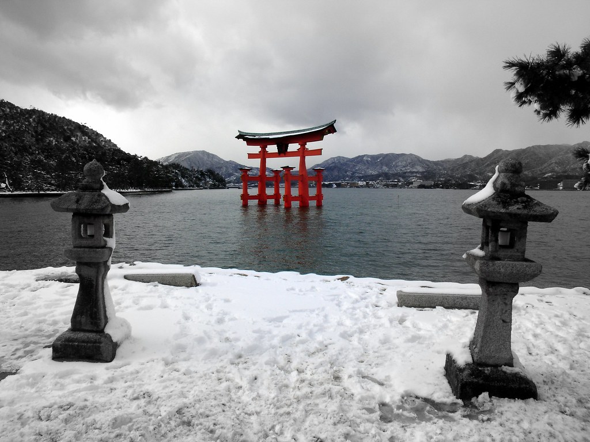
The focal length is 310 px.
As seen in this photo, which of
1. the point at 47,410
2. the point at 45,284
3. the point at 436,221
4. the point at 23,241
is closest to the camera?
the point at 47,410

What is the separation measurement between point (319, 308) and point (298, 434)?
7.96ft

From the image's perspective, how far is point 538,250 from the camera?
1574 cm

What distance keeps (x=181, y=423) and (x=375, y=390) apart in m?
1.55

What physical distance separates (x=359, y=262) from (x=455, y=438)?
10.9m

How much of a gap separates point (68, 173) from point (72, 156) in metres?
11.8

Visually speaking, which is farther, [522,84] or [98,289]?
[522,84]

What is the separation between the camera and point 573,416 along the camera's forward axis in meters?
2.28

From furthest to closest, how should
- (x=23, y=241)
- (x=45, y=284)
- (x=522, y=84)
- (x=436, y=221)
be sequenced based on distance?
(x=436, y=221), (x=23, y=241), (x=45, y=284), (x=522, y=84)

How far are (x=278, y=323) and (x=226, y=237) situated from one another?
14.8 metres

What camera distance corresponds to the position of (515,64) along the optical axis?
4035 mm

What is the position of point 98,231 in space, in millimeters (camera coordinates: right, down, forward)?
(-1959, 106, 3070)

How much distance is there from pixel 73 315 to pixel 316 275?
428 cm

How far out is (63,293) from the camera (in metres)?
4.84

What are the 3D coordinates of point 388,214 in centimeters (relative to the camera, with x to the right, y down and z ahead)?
(1058, -68, 3475)

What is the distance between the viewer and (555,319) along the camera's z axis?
4027 mm

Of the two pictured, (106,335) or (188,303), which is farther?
(188,303)

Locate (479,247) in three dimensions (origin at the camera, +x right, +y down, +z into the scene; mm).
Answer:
(1670, 242, 2781)

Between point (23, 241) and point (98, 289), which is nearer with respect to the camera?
point (98, 289)

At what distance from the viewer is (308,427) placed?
220cm

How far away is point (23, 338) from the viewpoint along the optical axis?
11.1 ft

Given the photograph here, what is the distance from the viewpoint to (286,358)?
314 cm

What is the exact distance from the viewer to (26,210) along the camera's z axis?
97.2ft
